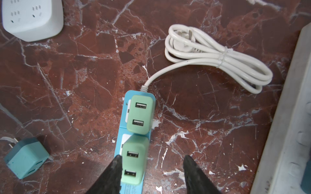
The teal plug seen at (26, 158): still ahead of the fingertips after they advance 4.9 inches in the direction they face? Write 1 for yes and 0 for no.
0
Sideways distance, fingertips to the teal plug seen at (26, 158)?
left 7.9 inches
